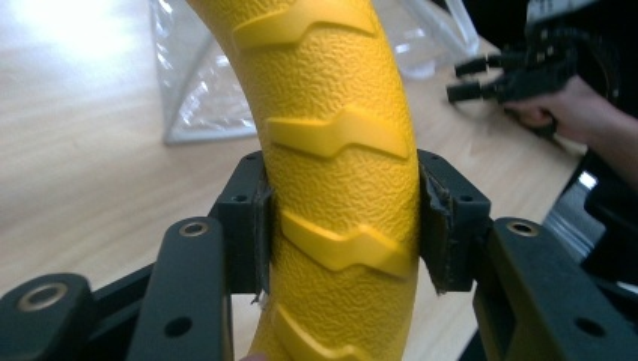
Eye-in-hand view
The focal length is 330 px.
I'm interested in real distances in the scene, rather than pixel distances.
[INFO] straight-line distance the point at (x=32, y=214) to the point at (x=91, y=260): 5 cm.
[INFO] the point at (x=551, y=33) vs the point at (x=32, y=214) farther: The point at (x=551, y=33).
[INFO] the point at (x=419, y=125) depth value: 39 cm.
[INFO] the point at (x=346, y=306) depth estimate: 8 cm.
